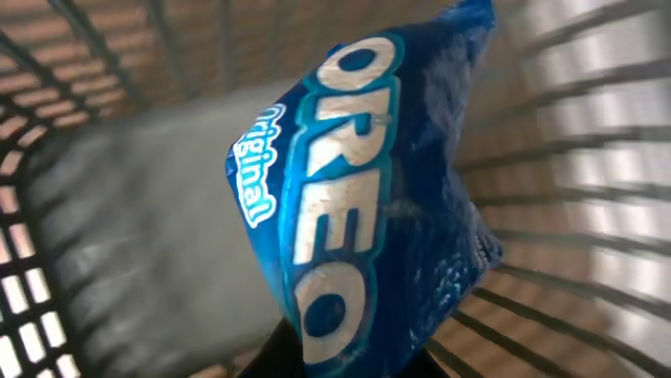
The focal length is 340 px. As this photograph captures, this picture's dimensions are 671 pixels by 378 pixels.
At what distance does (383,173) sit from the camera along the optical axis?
70 millimetres

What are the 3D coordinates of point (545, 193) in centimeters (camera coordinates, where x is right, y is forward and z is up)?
(16.0, 26.1, -0.3)

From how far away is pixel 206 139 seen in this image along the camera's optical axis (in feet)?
1.044

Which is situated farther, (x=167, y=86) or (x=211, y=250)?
(x=211, y=250)

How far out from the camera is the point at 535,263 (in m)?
0.279

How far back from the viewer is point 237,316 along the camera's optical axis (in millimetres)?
315

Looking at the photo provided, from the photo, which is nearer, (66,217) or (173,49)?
(173,49)

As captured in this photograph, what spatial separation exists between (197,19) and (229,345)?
267 mm

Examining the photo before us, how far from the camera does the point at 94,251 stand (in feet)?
0.940

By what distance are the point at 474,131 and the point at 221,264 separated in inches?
10.15

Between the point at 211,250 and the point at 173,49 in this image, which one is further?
the point at 211,250

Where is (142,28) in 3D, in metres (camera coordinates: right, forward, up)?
(-0.108, 0.186, 0.089)

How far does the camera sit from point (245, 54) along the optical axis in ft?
0.812

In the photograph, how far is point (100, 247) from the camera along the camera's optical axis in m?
0.288

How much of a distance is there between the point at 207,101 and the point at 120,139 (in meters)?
0.081

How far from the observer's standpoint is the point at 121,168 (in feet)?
0.970

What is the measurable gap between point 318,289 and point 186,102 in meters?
0.287

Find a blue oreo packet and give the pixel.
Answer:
(356,200)
